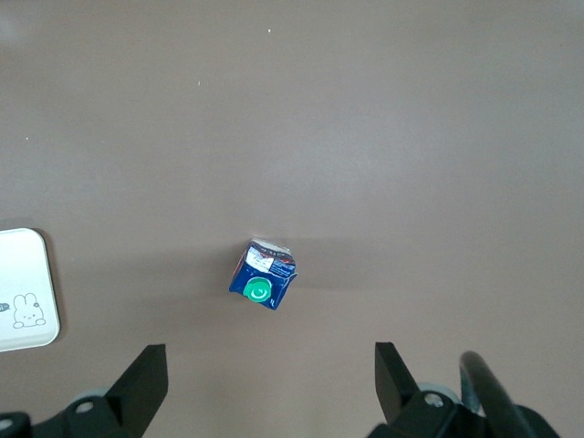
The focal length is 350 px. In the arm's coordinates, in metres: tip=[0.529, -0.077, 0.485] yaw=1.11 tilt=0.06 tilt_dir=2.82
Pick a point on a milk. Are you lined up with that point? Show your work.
Milk: pixel (263, 276)
Spot straight below the gripper: (288, 238)
Gap right in the image ≈ -0.029 m
Gap up in the image ≈ -0.027 m
Image right, in the arm's axes = (cos(yaw), sin(yaw)) = (cos(1.11), sin(1.11)) = (0.445, 0.896)
Image up, in the arm's axes = (-sin(yaw), cos(yaw)) = (-0.896, 0.445)
Move = gap right * image right + gap up * image up = -0.029 * (0.445, 0.896) + (-0.027) * (-0.896, 0.445) = (0.011, -0.038) m
Goal = tip + move = (0.529, -0.077) + (0.011, -0.038) = (0.540, -0.115) m
Length of the move = sqrt(0.011^2 + (-0.038)^2) = 0.040 m
Lined up (within 0.02 m)? 0.040 >= 0.02, so no
